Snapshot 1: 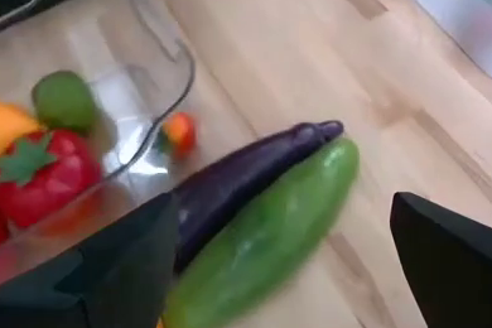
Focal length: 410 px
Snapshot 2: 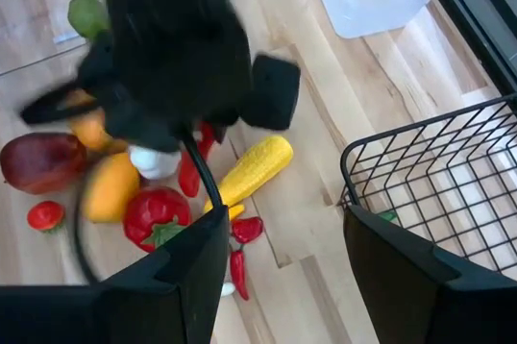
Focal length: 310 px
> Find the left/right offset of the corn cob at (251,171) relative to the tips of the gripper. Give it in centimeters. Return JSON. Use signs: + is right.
{"right_cm": -2.6}
